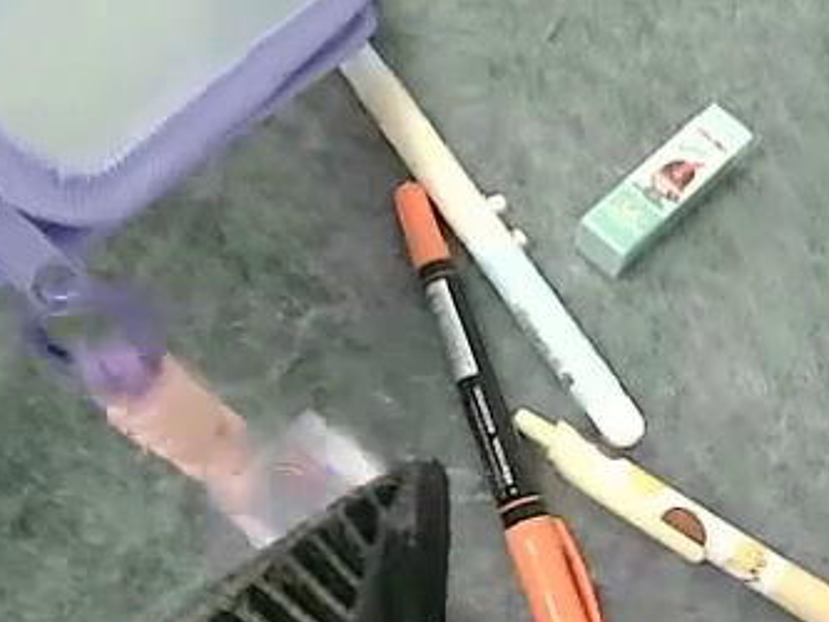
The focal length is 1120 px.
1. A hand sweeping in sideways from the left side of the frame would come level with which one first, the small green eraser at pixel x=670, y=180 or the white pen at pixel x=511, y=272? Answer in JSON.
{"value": "the white pen"}
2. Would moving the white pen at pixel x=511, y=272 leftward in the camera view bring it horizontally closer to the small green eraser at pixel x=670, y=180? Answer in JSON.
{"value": "no"}
